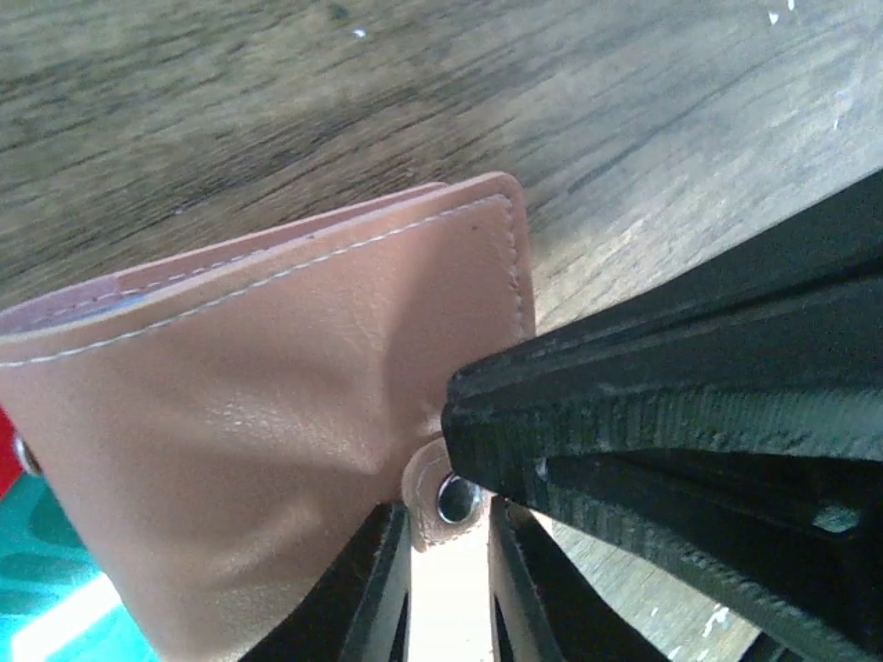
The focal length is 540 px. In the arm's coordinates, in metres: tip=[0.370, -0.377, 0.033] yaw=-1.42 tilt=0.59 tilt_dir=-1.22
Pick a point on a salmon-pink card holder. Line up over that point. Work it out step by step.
Salmon-pink card holder: pixel (276, 400)
Where the gripper would land: (448, 530)
Error right in the picture ≈ -0.026 m
Error up in the picture ≈ 0.030 m
Picture right, in the arm's axes = (cos(yaw), sin(yaw)) = (cos(-1.42), sin(-1.42)) = (0.150, -0.989)
Picture up, in the arm's axes = (-sin(yaw), cos(yaw)) = (0.989, 0.150)
Move = error right × picture right + error up × picture up = -0.026 × (0.150, -0.989) + 0.030 × (0.989, 0.150) = (0.026, 0.030) m
Target = tip + move = (0.370, -0.377) + (0.026, 0.030) = (0.396, -0.347) m
Length of the move = √(0.026² + 0.030²) = 0.040 m
Lined up already (within 0.02 m)? 0.040 ≥ 0.02, so no
